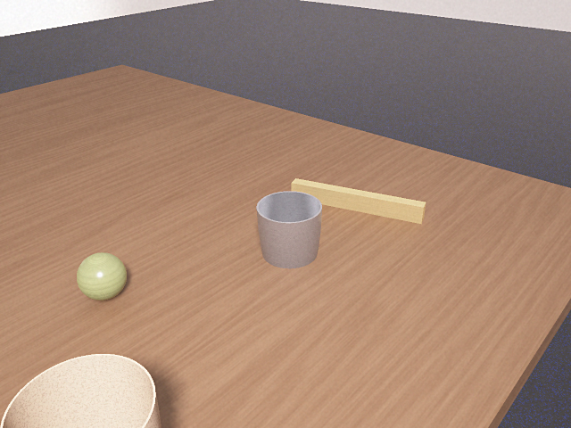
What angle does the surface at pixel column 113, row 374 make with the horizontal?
89 degrees.
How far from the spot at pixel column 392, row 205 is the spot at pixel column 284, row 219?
11.8 cm.
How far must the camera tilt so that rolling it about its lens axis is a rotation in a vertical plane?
30 degrees.
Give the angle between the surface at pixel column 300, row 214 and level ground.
87 degrees.
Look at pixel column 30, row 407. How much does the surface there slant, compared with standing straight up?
1 degree.
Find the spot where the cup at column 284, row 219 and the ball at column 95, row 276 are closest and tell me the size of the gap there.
12.0 cm.
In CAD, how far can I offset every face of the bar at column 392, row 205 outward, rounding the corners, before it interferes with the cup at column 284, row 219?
7.1 cm.
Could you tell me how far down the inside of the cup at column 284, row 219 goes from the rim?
4.2 cm.
